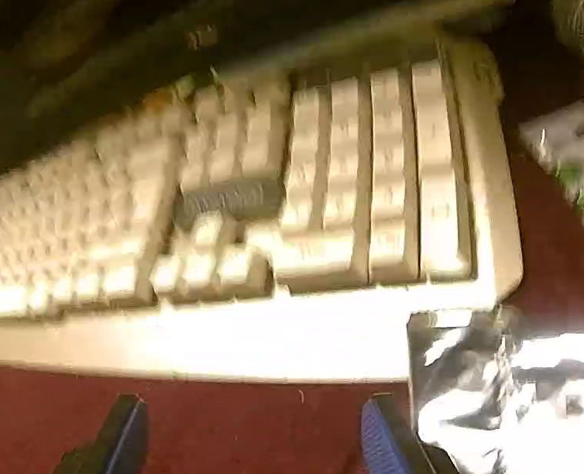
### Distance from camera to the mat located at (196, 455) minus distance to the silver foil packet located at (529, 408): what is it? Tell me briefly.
0.064 metres behind.

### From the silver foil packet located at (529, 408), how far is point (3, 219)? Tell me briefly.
About 0.371 metres, straight-line.

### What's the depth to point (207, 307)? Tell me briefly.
0.216 metres or so.

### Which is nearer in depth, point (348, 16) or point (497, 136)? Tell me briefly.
Point (497, 136), by the look of it.

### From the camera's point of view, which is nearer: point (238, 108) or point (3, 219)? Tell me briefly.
Should be point (238, 108).

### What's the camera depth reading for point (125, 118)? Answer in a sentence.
The depth is 0.300 metres.

